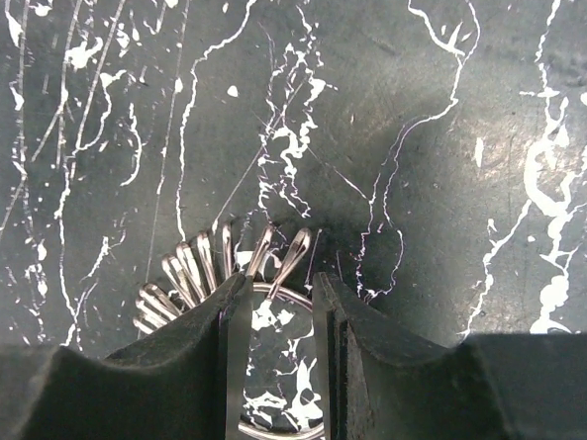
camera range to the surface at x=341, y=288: 127 millimeters
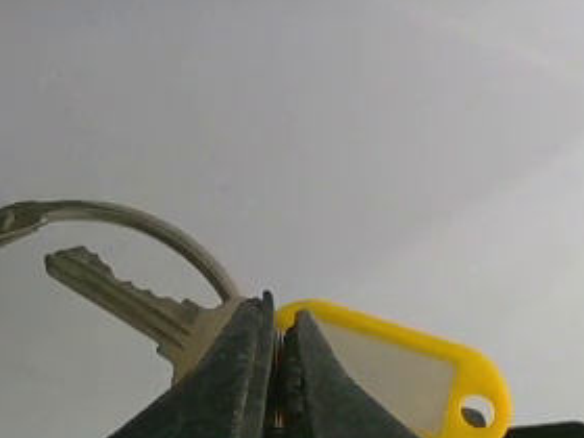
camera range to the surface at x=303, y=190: 856 millimeters
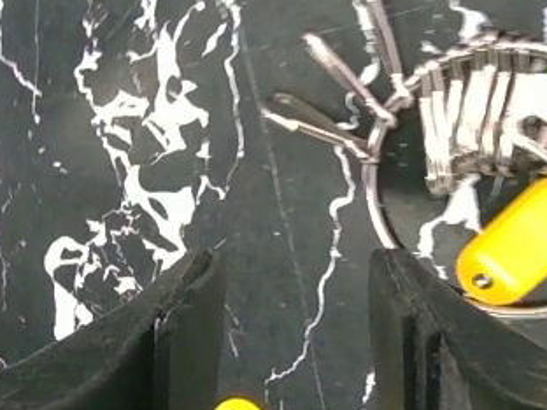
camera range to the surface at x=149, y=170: 241 millimeters
